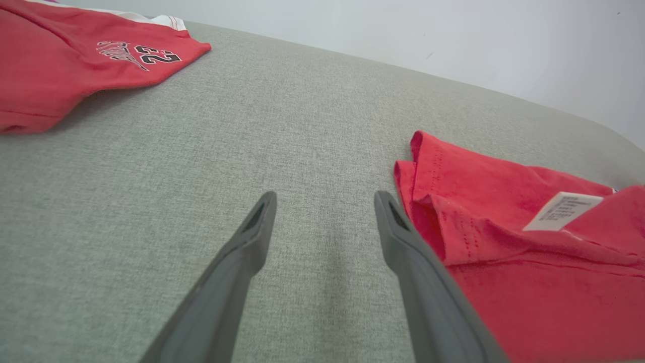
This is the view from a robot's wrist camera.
The camera sees point (385, 82) at a depth of 28.3 cm.
The distance from the camera to point (383, 184) is 17.2 cm.
Of point (272, 89) and point (352, 68), the shallower in depth is point (272, 89).
The vector from point (352, 68) to point (383, 184) has a length of 18.3 cm.
The camera sees point (94, 270) at a depth of 10.7 cm.
From the viewpoint of this photo, point (554, 80) is 57.9 cm away.
